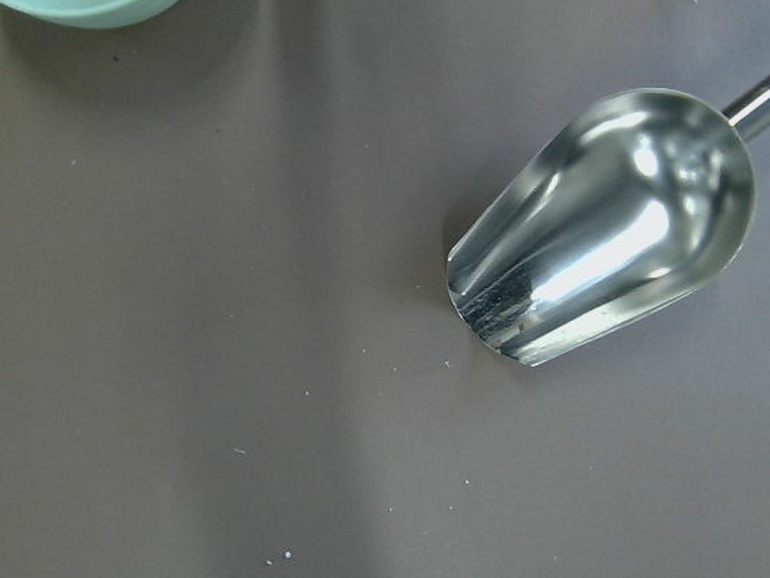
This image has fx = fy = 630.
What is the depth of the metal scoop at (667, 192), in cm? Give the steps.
True span ~ 9.6 cm
Endpoints: (594, 105), (727, 265)
Span in the image = sqrt((727 - 594)**2 + (265 - 105)**2) = 208 px
Depth = focal length * true span / span in the image = 630 * 9.6 / 208 = 29.1 cm
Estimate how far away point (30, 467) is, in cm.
33.1
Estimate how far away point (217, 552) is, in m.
0.33
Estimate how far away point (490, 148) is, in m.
0.32
